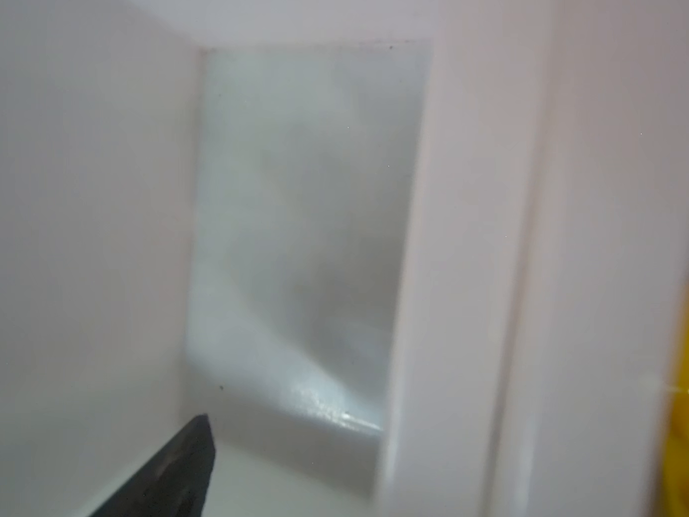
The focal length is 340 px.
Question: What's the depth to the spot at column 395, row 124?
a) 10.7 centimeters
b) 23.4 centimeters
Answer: a)

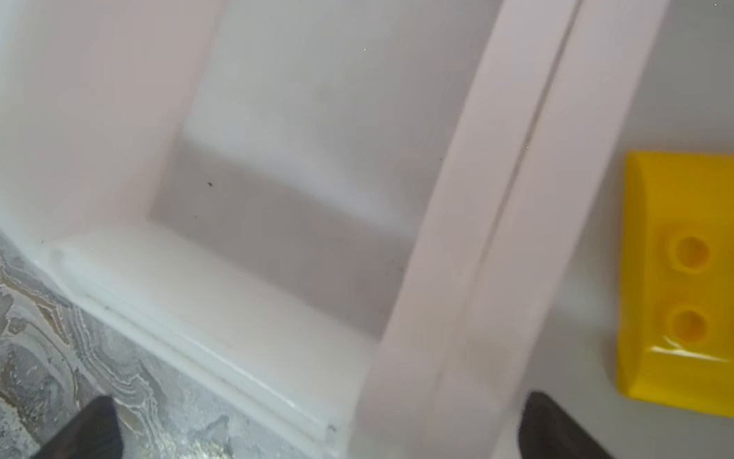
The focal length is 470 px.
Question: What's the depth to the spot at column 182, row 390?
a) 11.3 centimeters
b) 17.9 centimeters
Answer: b)

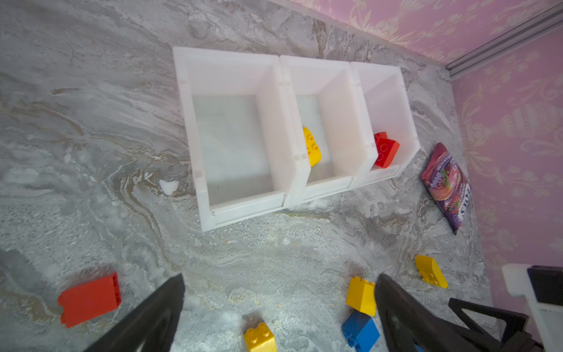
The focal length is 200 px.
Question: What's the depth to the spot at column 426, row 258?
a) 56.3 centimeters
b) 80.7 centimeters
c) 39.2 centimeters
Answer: c)

